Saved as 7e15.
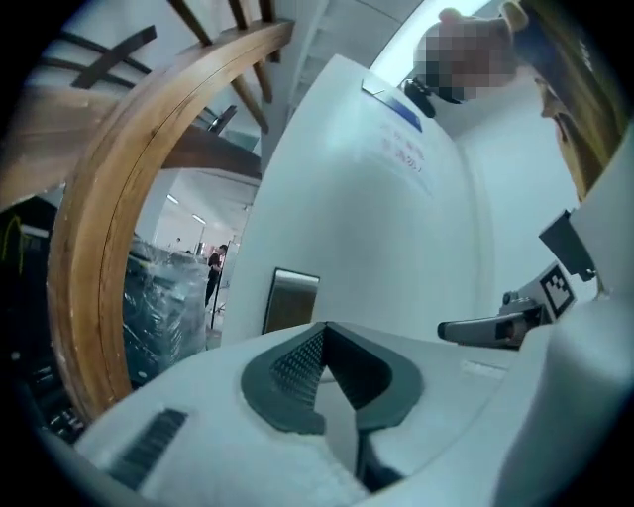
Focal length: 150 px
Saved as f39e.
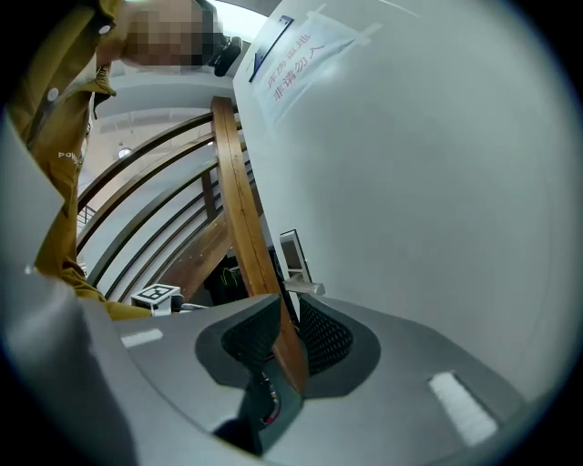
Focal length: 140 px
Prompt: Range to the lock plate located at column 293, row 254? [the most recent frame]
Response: Roughly 0.359 m.

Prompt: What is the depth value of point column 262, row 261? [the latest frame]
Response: About 0.713 m.

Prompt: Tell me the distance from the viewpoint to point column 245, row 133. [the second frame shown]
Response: Looks like 0.456 m.

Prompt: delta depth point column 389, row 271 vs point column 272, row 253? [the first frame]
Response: Point column 389, row 271 is 0.067 m farther back.

